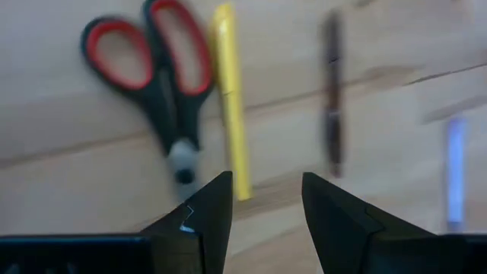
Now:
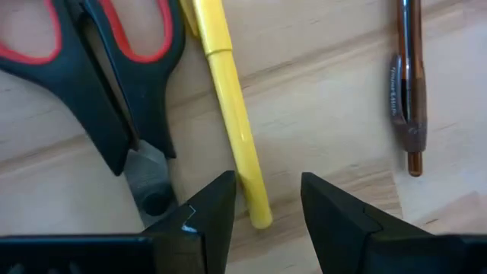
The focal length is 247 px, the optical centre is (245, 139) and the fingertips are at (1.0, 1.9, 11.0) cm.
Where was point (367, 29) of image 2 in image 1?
[311, 89]
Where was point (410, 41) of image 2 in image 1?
[334, 99]
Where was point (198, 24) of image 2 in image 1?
[223, 76]
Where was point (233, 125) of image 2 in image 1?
[237, 137]
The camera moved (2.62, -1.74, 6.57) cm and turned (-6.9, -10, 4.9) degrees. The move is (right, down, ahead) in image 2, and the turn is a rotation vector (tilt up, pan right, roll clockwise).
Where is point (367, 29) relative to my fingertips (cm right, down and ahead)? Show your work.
Same point in image 1: (311, 89)
Lens distortion: small, but the parallax is too slight for a reliable depth
Depth ≈ 11.1 cm
Right of the camera = (x - centre x) · depth / focal length = (367 - 245) · 11.1 / 247 = 5.5 cm
Down from the camera = (y - centre y) · depth / focal length = (29 - 139) · 11.1 / 247 = -4.9 cm
From the fingertips = (right, down, depth) - fingertips = (5.5, -4.9, 11.1) - (1.0, 1.9, 11.0) = (4.5, -6.8, 0.1) cm
Between the fingers? no
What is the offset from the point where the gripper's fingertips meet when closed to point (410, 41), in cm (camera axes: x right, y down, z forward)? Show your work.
Same point in image 1: (334, 99)
Lens distortion: small
Without the rotation = (334, 99) rotated by (6.9, 10, -4.9) degrees = (385, 52)
Disparity in x = 385 - 410 = -25 px
Pixels from centre = 385 - 245 = 140 px
Depth = (focal length · move right - pixels from centre · move ahead) / disparity = (247 · 2.62 - 140 · 6.57) / (-25) = (647.14 - 919.8) / (-25) = -272.66 / (-25) = 10.9 cm
Right of the camera = (x - centre x) · depth / focal length = (410 - 245) · 10.9 / 247 = 7.3 cm
Down from the camera = (y - centre y) · depth / focal length = (41 - 139) · 10.9 / 247 = -4.3 cm
From the fingertips = (right, down, depth) - fingertips = (7.3, -4.3, 10.9) - (1.0, 1.9, 11.0) = (6.3, -6.2, -0.1) cm
Between the fingers? no
